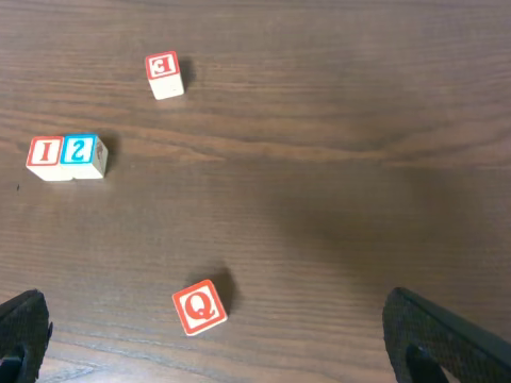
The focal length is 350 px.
<question>Determine the physical width of the cube @ (163,68). In centimetres, please. Digits only.</question>
<answer>3.1</answer>
<question>What's the distance to the pale block @ (45,165) from the camera position? In centimetres, please. Digits only.</question>
<answer>29.7</answer>
<question>So how far away from us is the cube @ (163,68) in this picture? In centimetres, please. Digits only.</question>
<answer>32.5</answer>
